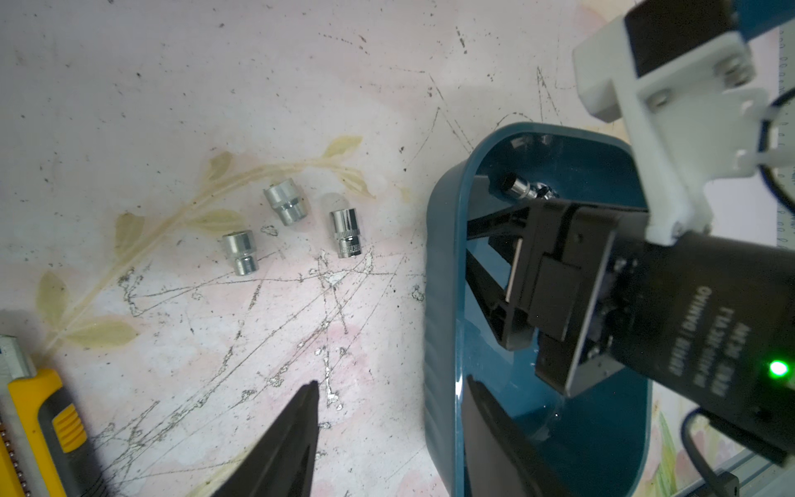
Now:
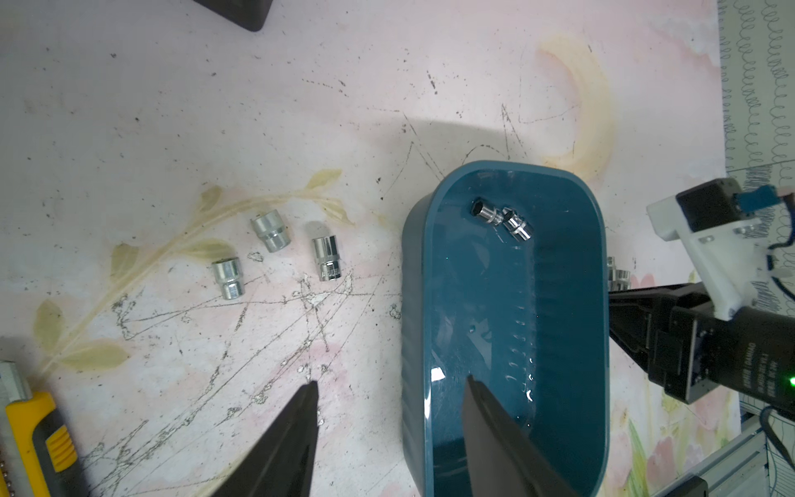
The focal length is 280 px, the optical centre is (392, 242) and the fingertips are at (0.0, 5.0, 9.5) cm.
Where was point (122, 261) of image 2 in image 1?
[127, 232]
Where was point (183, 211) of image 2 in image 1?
[191, 179]
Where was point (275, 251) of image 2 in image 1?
[291, 224]
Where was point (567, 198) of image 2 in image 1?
[611, 170]
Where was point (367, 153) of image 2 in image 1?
[389, 118]
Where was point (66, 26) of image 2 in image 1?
out of view
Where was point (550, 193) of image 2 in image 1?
[591, 165]
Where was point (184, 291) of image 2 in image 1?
[194, 266]
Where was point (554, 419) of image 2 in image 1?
[585, 409]
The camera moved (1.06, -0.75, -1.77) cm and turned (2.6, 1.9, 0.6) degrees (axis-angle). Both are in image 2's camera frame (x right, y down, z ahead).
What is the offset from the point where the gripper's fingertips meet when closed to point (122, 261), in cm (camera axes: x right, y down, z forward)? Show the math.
Match in image 1: (127, 232)
Lens distortion: small
With the camera's turn undone = (127, 232) rotated by (-2.6, -1.9, -0.6) degrees = (109, 248)
Parallax in x = 109 - 122 = -13 px
Pixels from centre = 109 - 392 = -283 px
Depth = (focal length * move right - pixels from centre * move ahead) / parallax = (280 * 1.06 - (-283) * (-1.77)) / (-13) = (296.8 - 500.91) / (-13) = -204.11 / (-13) = 15.7 cm
Right of the camera = (x - centre x) * depth / focal length = (122 - 392) * 15.7 / 280 = -15.1 cm
Down from the camera = (y - centre y) * depth / focal length = (261 - 242) * 15.7 / 280 = 1.1 cm
Offset = (right, down, depth) - fingertips = (-15.1, 1.1, 15.7) - (0.0, 5.0, 9.5) = (-15.1, -3.9, 6.2) cm
Would closing now pinch that exact spot? no
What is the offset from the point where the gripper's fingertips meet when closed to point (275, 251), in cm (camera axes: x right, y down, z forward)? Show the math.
Match in image 1: (291, 224)
Lens distortion: small, but non-square pixels can throw off triangulation
Estimated depth ≈ 18.5 cm
Right of the camera = (x - centre x) * depth / focal length = (275 - 392) * 18.5 / 280 = -7.7 cm
Down from the camera = (y - centre y) * depth / focal length = (251 - 242) * 18.5 / 280 = 0.6 cm
Offset = (right, down, depth) - fingertips = (-7.7, 0.6, 18.5) - (0.0, 5.0, 9.5) = (-7.7, -4.4, 9.0) cm
Would closing now pinch that exact spot? no
